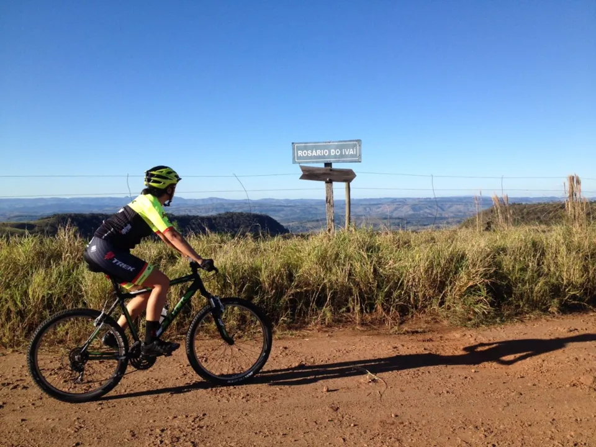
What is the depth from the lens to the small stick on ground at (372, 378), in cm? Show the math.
Edges: (352, 365), (382, 396)
Real size across the view: about 39.4 cm
Size in the image = sqrt((382 - 352)^2 + (396 - 365)^2) = 43 px
Focal length: about 430 px
Depth = focal length * real size / size in the image = 430 * 39.4 / 43 = 394.0 cm
